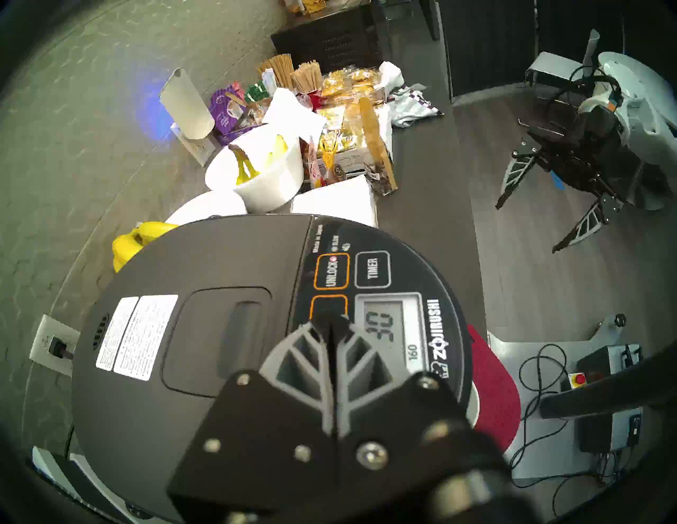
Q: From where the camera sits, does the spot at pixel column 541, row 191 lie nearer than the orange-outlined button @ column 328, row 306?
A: no
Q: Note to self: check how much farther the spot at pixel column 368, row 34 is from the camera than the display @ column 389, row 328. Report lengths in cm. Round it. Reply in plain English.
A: The depth gap between the display @ column 389, row 328 and the farther spot at pixel column 368, row 34 is 63 cm.
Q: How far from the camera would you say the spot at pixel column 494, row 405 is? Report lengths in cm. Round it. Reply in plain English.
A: The spot at pixel column 494, row 405 has a depth from the camera of 32 cm.
